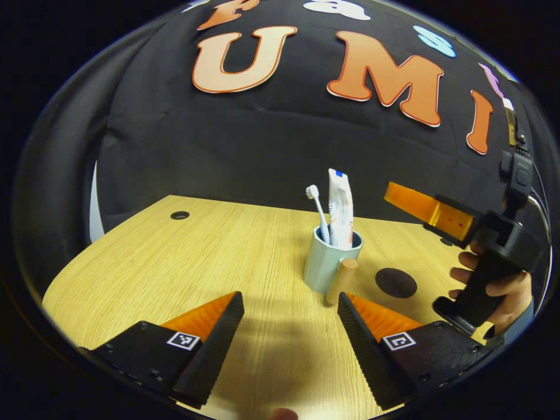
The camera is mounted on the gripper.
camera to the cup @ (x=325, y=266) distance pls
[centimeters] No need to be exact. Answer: 26
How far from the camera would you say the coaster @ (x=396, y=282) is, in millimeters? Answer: 294
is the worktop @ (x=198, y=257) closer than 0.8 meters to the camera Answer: Yes.
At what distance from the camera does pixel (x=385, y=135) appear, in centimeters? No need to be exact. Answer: 44
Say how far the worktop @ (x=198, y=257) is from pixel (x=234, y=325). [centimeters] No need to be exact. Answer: 26
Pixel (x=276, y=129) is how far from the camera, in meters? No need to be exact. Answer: 0.47
